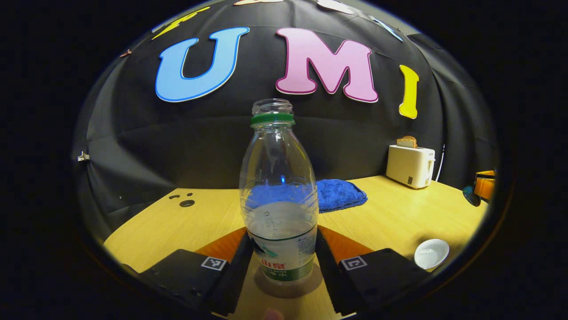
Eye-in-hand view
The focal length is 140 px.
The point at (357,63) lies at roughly 32.1 cm from the camera.
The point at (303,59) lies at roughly 30.4 cm from the camera.
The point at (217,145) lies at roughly 38.6 cm from the camera.
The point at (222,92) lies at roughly 31.4 cm from the camera.
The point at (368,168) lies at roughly 52.2 cm from the camera.
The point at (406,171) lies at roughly 41.4 cm from the camera.
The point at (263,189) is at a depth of 9.0 cm.
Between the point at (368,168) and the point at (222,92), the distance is 59.5 cm.
